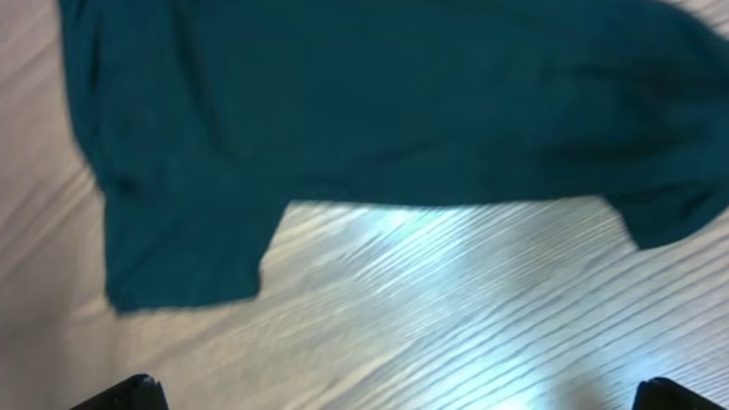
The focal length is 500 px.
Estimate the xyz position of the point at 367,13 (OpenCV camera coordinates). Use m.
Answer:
(0.003, -0.147, 0.388)

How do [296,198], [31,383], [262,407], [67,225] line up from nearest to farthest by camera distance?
[296,198], [262,407], [67,225], [31,383]

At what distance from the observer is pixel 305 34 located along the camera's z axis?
15.81 inches

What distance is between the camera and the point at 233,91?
42.2 centimetres

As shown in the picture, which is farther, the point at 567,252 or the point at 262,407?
the point at 262,407

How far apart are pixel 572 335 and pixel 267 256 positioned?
0.256m

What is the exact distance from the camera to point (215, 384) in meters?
0.457

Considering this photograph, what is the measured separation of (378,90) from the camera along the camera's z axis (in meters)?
0.392

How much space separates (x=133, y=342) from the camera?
18.65 inches

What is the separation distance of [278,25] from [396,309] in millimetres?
247

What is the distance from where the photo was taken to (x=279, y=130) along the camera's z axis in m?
0.415

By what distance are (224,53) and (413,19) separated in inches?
6.21

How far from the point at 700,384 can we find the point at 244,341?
1.217 feet

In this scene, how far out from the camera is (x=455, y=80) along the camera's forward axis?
1.236ft

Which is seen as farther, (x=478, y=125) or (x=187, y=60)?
(x=187, y=60)

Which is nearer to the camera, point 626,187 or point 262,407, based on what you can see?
point 626,187

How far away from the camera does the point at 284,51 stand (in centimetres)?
40.7

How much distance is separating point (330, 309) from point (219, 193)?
13.6cm

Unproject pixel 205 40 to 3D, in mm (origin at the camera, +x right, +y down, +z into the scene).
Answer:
(-129, -135, 423)

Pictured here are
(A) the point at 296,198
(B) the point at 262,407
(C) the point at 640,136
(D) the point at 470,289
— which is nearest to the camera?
(C) the point at 640,136

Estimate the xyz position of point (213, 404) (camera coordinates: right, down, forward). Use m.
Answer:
(-0.137, 0.183, 0.460)

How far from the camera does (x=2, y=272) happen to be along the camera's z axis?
1.644ft

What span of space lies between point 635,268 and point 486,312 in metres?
0.117
